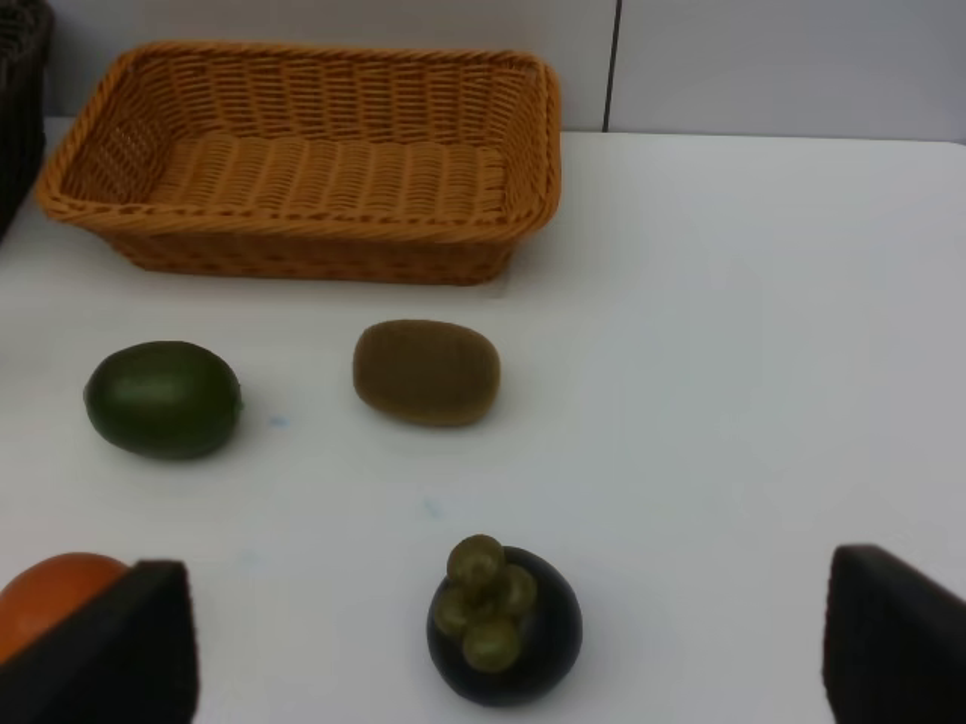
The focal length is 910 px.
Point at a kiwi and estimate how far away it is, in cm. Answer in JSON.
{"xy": [426, 373], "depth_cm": 45.6}
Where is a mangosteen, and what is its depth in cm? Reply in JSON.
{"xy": [506, 622], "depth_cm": 34.8}
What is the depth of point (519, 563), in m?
0.37
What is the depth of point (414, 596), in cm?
40.9
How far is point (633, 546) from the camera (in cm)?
42.4
